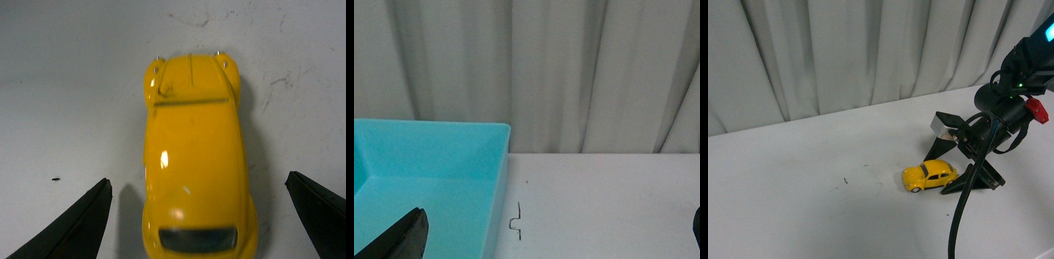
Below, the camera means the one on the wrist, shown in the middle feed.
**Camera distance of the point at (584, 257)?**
~40.2 cm

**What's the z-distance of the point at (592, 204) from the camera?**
~48.4 cm

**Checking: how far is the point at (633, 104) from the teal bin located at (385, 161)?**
~40.3 cm

